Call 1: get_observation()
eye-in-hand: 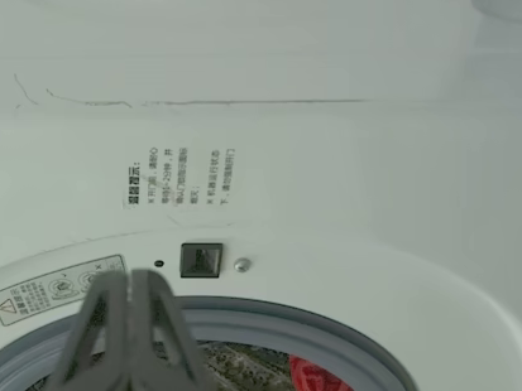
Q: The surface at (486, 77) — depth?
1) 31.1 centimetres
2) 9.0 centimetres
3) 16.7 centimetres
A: 1
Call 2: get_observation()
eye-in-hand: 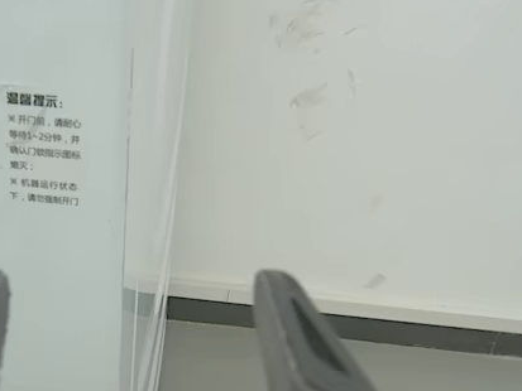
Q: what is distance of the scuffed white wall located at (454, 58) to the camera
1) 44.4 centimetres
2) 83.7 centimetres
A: 2
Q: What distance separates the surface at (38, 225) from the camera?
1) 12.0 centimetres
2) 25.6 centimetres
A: 2
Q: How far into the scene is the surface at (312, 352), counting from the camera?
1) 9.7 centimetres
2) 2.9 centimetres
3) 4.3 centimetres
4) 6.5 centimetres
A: 1
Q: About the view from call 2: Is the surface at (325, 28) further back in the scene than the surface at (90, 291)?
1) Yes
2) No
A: 1
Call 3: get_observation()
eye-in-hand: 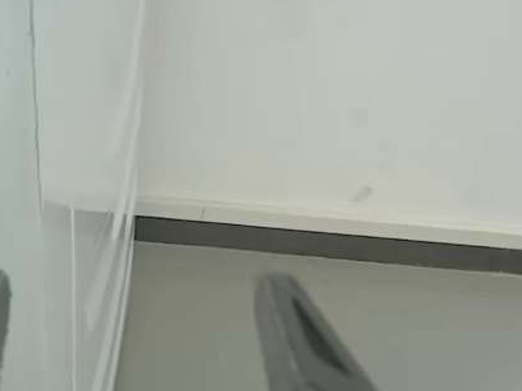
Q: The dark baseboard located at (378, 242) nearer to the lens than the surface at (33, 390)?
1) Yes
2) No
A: 2
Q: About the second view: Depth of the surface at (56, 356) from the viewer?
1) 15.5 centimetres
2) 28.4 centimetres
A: 2
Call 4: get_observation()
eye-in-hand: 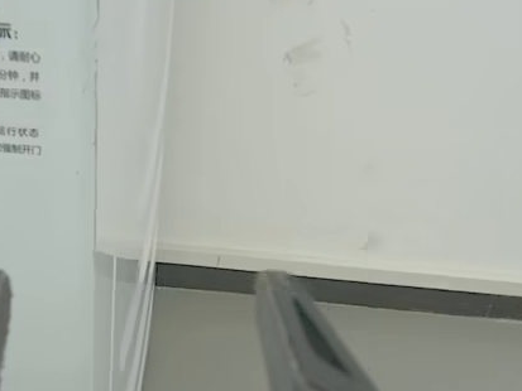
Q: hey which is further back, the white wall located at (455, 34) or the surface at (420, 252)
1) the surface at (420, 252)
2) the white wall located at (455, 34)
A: 1
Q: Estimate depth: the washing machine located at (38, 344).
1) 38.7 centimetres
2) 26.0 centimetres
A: 2
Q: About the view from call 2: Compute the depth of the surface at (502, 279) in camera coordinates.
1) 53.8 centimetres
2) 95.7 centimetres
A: 2
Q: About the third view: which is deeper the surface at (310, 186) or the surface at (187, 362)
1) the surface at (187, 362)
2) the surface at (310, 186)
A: 2
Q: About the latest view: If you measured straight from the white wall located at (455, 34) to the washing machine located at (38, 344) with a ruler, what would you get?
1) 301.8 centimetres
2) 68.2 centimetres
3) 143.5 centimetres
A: 2
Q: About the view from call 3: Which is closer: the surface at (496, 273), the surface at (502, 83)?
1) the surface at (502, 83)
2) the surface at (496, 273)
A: 1
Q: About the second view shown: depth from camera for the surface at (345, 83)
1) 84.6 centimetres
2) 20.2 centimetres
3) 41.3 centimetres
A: 1
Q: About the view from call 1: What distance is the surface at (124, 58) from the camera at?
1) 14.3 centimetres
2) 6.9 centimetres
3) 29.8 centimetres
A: 3
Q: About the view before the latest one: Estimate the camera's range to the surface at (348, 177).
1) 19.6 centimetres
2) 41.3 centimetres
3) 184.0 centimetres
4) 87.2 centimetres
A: 4
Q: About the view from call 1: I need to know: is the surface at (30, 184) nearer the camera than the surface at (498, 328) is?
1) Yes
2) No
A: 1
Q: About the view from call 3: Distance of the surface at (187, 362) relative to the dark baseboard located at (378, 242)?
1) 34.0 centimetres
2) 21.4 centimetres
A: 1
